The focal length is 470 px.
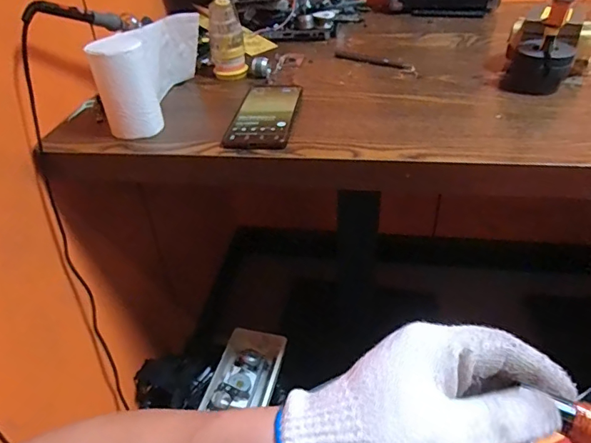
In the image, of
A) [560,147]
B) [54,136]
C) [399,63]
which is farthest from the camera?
[399,63]

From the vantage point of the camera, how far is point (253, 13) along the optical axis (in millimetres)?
843

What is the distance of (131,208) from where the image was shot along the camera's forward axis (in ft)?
2.468

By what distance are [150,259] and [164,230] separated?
0.060 m

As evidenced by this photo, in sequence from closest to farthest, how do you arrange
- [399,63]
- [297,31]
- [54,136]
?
[54,136] < [399,63] < [297,31]

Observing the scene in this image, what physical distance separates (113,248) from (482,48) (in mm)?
667

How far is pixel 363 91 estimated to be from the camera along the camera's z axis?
62.6 cm

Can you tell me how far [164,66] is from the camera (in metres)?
0.618

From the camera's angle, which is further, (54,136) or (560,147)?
(54,136)

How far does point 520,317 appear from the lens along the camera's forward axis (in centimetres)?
134.4

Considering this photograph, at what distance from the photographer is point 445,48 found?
0.747 metres

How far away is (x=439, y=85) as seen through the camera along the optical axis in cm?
63.0

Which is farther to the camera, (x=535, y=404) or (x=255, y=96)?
(x=255, y=96)

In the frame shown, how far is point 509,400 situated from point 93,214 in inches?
23.08

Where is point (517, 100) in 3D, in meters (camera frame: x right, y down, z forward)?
(0.277, -0.151, 0.581)

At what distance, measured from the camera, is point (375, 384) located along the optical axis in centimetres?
25.1

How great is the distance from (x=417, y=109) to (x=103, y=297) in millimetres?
531

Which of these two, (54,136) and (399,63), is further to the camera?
(399,63)

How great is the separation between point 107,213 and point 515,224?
40.41 inches

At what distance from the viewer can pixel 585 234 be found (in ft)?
3.871

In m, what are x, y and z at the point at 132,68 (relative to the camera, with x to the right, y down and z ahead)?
(-0.175, -0.164, 0.501)

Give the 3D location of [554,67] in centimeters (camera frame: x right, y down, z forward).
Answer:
(31.5, -18.7, 56.6)

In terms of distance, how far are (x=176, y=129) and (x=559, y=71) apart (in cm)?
47.6
